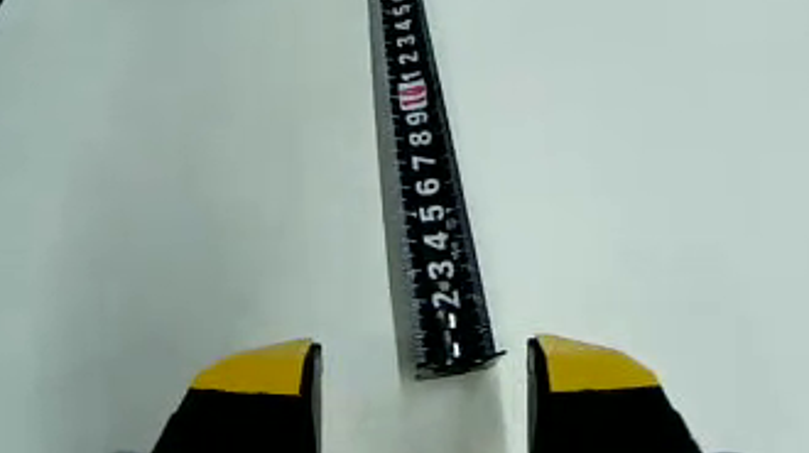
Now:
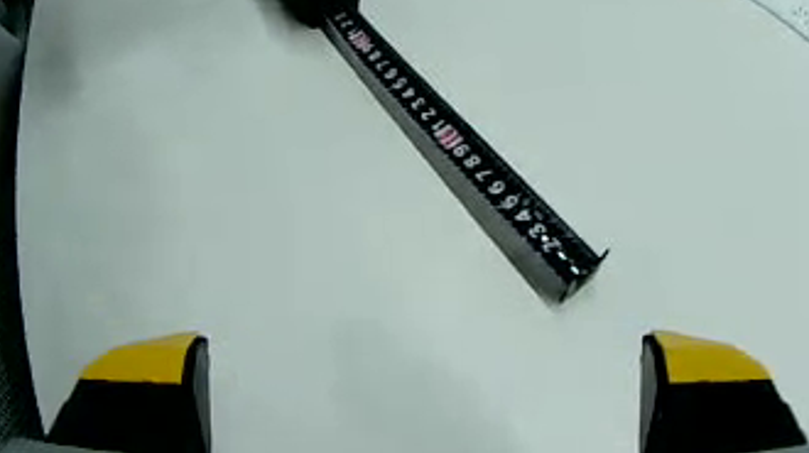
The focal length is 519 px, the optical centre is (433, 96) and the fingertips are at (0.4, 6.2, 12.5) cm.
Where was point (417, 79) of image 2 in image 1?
[420, 11]
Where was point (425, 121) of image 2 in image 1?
[399, 65]
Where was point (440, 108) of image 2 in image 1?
[423, 56]
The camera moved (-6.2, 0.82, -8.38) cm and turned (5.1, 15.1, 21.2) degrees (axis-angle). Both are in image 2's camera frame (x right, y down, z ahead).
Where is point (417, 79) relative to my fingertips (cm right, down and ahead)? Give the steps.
In image 1: (420, 11)
Lens distortion: small
With the camera's turn undone = (420, 11) rotated by (-5.1, -15.1, -21.2) degrees = (260, 91)
Disparity in x = 260 - 417 = -157 px
Pixels from centre = 260 - 433 = -173 px
Depth = (focal length × move right - pixels from centre × move ahead) / disparity = (519 × (-6.2) - (-173) × (-8.38)) / (-157) = (-3217.8 - 1449.74) / (-157) = -4667.54 / (-157) = 29.7 cm
Right of the camera = (x - centre x) × depth / focal length = (417 - 433) × 29.7 / 519 = -0.9 cm
Down from the camera = (y - centre y) × depth / focal length = (79 - 96) × 29.7 / 519 = -1.0 cm
Offset = (right, down, depth) - fingertips = (-0.9, -1.0, 29.7) - (0.4, 6.2, 12.5) = (-1.3, -7.2, 17.2) cm
Is that point where the fingertips would close? no
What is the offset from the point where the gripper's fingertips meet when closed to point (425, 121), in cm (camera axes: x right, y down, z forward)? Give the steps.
In image 1: (399, 65)
Lens distortion: small
With the camera's turn undone = (399, 65) rotated by (-5.1, -15.1, -21.2) degrees = (258, 151)
Disparity in x = 258 - 425 = -167 px
Pixels from centre = 258 - 433 = -175 px
Depth = (focal length × move right - pixels from centre × move ahead) / disparity = (519 × (-6.2) - (-175) × (-8.38)) / (-167) = (-3217.8 - 1466.5) / (-167) = -4684.3 / (-167) = 28.0 cm
Right of the camera = (x - centre x) × depth / focal length = (425 - 433) × 28.0 / 519 = -0.4 cm
Down from the camera = (y - centre y) × depth / focal length = (121 - 96) × 28.0 / 519 = 1.3 cm
Offset = (right, down, depth) - fingertips = (-0.4, 1.3, 28.0) - (0.4, 6.2, 12.5) = (-0.8, -4.9, 15.5) cm
Is that point where the fingertips would close? no
